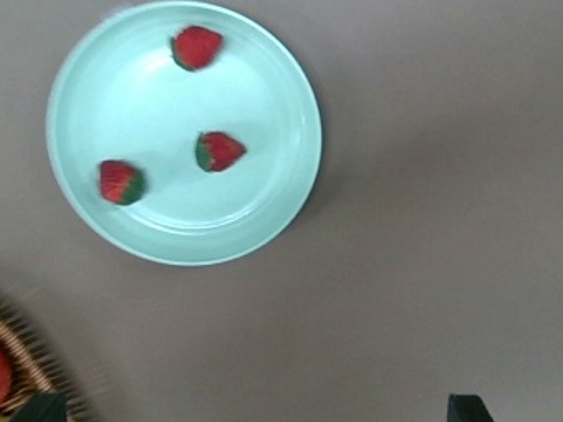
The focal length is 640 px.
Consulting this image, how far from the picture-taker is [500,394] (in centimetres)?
55.9

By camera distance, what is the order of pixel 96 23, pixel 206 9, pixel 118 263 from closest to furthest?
1. pixel 206 9
2. pixel 96 23
3. pixel 118 263

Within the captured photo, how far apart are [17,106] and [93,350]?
0.693 ft

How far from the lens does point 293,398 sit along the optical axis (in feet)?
1.85

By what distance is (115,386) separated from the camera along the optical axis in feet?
1.85

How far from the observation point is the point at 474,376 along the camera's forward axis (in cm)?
55.3

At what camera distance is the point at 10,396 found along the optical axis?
0.55 meters

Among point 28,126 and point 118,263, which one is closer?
point 28,126

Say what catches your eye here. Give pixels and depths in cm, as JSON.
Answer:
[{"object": "plate", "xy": [138, 93], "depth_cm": 47.9}]

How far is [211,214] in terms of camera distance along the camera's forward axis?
1.658ft

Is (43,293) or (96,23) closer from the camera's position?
(96,23)

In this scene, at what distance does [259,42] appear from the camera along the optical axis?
45.6 cm

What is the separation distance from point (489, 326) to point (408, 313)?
0.229ft

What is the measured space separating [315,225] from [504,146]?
0.525 ft

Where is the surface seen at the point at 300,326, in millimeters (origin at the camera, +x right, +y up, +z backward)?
(16, -96, -543)

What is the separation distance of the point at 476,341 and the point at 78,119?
368mm

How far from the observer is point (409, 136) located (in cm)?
49.0

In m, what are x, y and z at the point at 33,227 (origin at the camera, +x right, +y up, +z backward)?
(-0.198, -0.013, -0.521)
